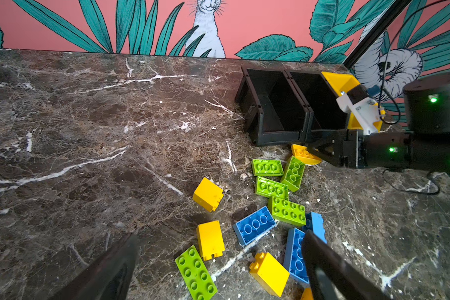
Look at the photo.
- Suppose a caption reads 'the green lego near (191,267) appears on the right side of the yellow studded plastic brick near (268,271)'. Is the caption correct?
Options: no | yes
- no
- Turn this picture upside down. Is the green lego near (191,267) then on the right or left of the yellow studded plastic brick near (268,271)?
Options: right | left
- right
